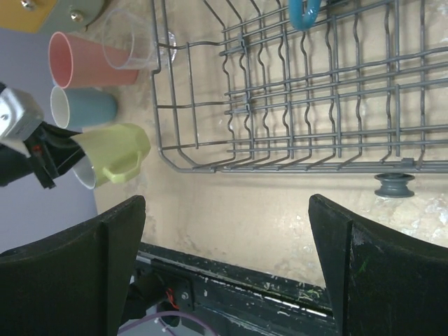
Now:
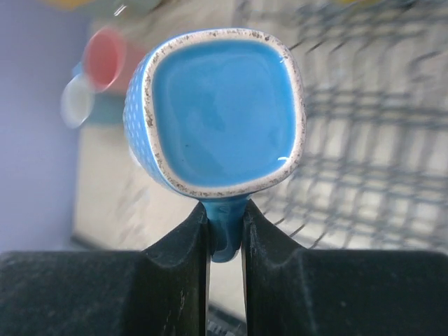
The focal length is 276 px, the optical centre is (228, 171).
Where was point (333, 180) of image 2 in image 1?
[283, 104]
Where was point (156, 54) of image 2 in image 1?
moved
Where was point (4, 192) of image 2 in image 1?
[32, 203]
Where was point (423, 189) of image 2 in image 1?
[366, 81]
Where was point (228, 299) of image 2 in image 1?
[228, 252]
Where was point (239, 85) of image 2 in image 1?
out of view
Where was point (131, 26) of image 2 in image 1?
[95, 29]
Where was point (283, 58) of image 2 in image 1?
moved
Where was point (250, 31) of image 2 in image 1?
out of view
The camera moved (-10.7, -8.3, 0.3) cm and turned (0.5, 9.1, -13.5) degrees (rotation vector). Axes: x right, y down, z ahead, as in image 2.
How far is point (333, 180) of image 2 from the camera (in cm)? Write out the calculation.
Match in image 1: (283, 104)
Lens distortion: small
With the camera's turn undone = (283, 104) rotated by (-0.5, -9.1, 13.5) degrees = (252, 117)
Parallax in x = 252 - 333 = -81 px
Pixels from centre = 252 - 228 = 24 px
Depth = (focal length × move right - pixels from centre × move ahead) / parallax = (276 × (-10.7) - 24 × 0.3) / (-81) = (-2953.2 - 7.2) / (-81) = -2960.4 / (-81) = 36.5 cm
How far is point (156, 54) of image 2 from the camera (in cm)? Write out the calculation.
Match in image 1: it moved, so can't triangulate
Depth ≈ 7.6 cm
